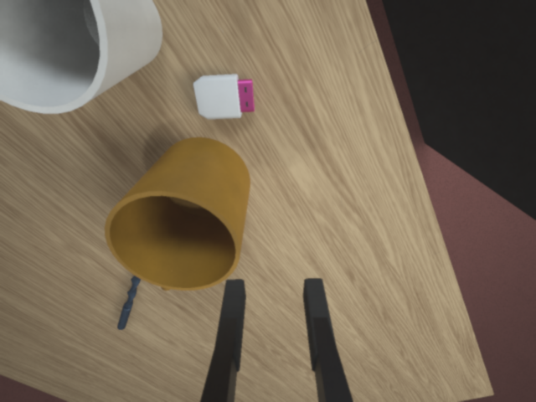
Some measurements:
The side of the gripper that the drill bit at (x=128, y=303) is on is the left.
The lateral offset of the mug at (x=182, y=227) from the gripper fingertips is 8.2 cm to the left.
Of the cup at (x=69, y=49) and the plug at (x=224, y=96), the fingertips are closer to the plug.
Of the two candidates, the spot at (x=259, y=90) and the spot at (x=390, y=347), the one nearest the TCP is the spot at (x=259, y=90).
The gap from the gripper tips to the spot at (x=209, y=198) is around 6.3 cm.
